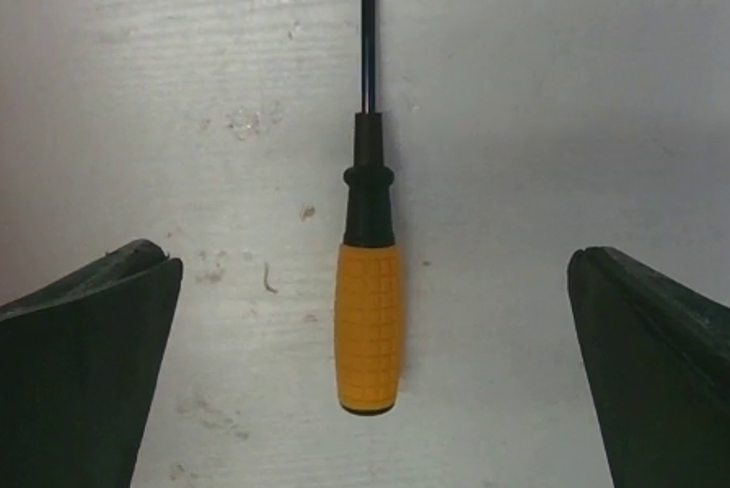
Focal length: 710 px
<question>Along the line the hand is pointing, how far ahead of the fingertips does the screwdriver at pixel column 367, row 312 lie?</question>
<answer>2.5 cm ahead.</answer>
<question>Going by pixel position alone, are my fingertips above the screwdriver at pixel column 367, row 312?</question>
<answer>Yes.</answer>
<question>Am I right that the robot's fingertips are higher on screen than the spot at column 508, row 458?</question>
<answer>Yes.</answer>
